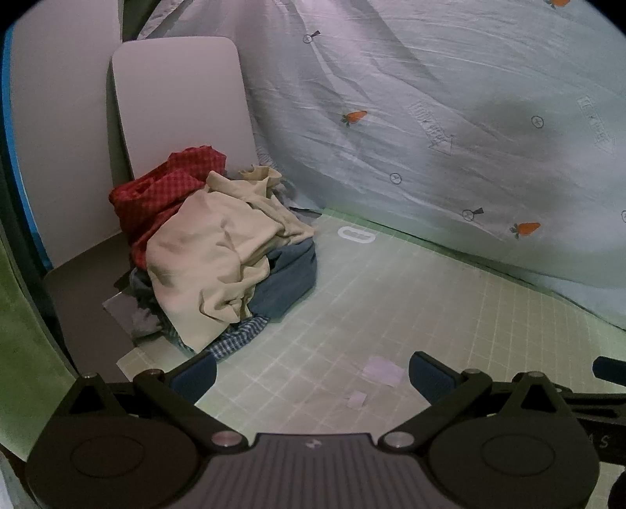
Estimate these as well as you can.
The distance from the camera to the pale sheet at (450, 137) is 53.3 centimetres.
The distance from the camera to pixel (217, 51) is 58.8 centimetres.
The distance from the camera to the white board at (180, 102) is 56.9 centimetres.
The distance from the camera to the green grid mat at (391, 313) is 52.4 centimetres.
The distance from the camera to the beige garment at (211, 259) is 46.8 centimetres.
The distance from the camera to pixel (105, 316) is 50.2 centimetres.
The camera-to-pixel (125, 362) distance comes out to 41.9 centimetres.
